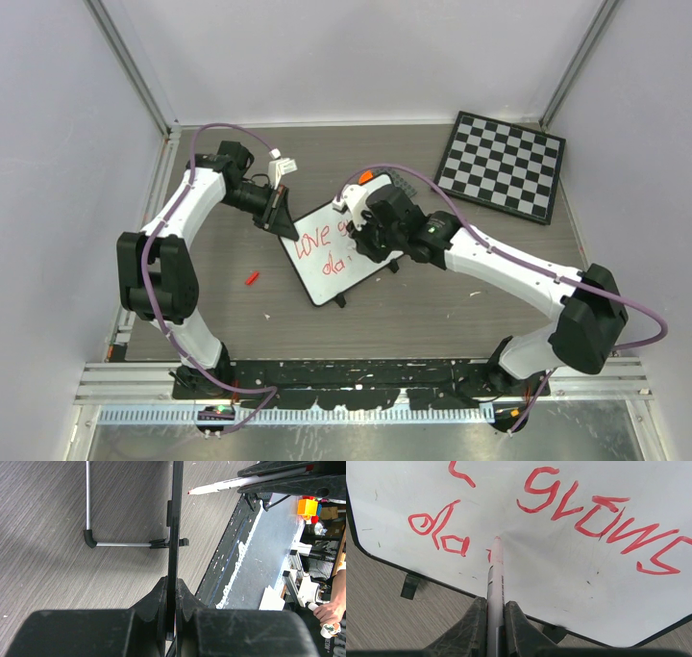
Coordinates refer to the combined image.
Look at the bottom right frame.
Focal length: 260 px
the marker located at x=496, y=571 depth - 15.8 cm.
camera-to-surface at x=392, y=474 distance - 17.6 cm.
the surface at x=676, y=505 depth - 15.3 cm.
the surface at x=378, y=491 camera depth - 18.9 cm.
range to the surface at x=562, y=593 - 23.0 cm.
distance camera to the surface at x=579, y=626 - 26.2 cm.
